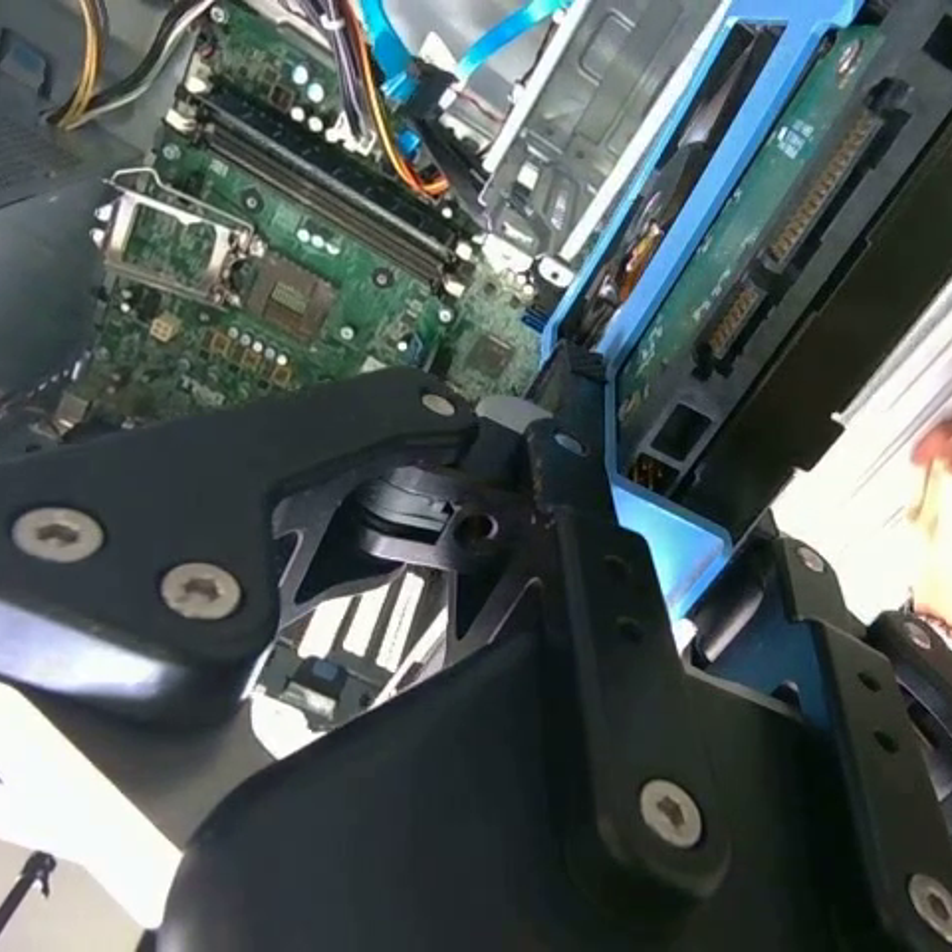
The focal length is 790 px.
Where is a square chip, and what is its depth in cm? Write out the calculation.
Position in the image: (290, 298)
Endpoints: (257, 279), (326, 318)
Apparent span = √((326 - 257)² + (318 - 279)²) = 79 px
Actual span ≈ 4.1 cm
Depth = focal length × actual span / apparent span = 790 × 4.1 / 79 = 41.0 cm
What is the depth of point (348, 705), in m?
0.409
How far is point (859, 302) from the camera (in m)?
0.114
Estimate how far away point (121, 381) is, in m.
0.458
